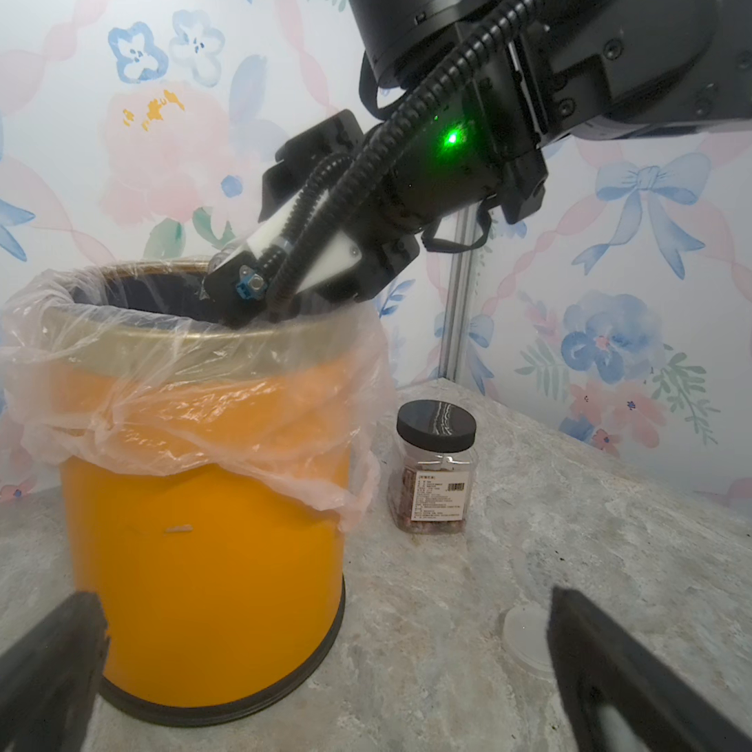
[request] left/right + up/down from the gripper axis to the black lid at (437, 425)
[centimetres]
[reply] right: 11.6 cm and down: 20.4 cm
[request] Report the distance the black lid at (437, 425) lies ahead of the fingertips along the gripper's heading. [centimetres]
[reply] 34.1 cm
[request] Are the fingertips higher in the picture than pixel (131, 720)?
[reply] yes
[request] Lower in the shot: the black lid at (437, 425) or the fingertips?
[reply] the fingertips
